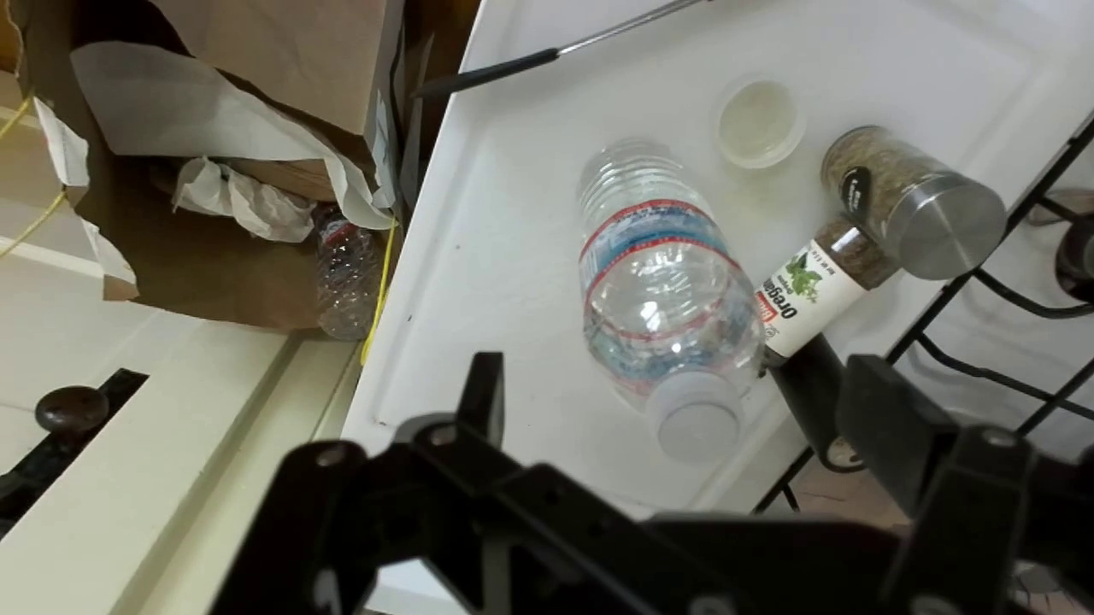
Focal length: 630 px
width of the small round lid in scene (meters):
0.045
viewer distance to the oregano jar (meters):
0.341
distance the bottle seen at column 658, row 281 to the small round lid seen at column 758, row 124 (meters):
0.162
